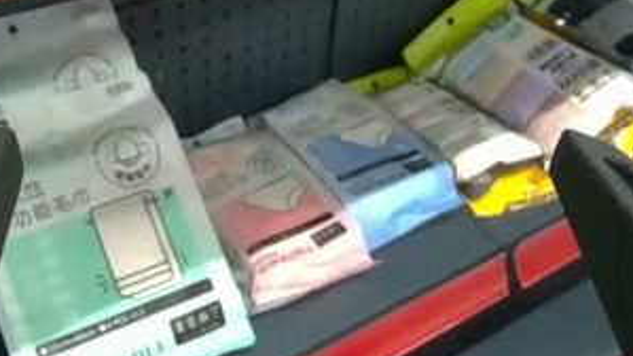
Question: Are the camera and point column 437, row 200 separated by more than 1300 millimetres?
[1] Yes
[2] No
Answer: [2] No

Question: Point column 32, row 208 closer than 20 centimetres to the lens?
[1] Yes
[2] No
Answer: [2] No

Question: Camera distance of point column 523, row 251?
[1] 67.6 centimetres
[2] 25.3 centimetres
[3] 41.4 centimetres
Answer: [1] 67.6 centimetres

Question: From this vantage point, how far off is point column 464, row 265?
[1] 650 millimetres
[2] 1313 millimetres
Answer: [1] 650 millimetres

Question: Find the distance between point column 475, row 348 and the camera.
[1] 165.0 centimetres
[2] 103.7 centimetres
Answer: [2] 103.7 centimetres

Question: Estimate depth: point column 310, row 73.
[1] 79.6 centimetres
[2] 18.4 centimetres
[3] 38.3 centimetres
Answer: [1] 79.6 centimetres

